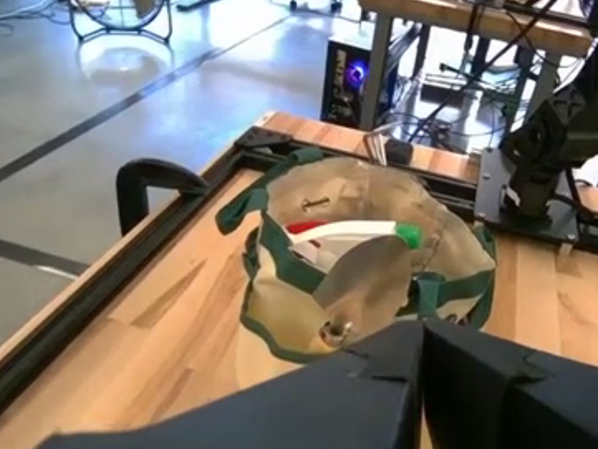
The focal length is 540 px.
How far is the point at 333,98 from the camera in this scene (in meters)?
2.531

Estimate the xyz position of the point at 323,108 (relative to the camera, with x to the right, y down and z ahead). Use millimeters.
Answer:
(126, -544, 2570)

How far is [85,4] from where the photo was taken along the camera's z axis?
382.0 cm

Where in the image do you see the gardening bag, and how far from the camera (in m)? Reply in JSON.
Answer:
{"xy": [280, 308], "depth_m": 0.329}

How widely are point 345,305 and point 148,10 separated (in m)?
3.948

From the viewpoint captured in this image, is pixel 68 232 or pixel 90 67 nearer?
pixel 68 232

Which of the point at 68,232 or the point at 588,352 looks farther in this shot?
the point at 68,232

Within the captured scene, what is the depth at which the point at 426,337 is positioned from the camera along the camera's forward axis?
92mm

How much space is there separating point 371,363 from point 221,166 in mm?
634

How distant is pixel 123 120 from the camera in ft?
9.209

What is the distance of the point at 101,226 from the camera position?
80.96 inches

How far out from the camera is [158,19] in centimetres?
407.3

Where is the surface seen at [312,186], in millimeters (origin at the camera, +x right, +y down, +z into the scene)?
(12, -31, 443)

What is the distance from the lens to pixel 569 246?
0.591 meters

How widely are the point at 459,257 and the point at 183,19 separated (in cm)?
437.1

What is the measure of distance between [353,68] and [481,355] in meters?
2.485

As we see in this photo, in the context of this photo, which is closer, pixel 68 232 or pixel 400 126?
pixel 68 232

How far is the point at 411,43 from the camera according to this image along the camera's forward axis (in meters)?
2.704
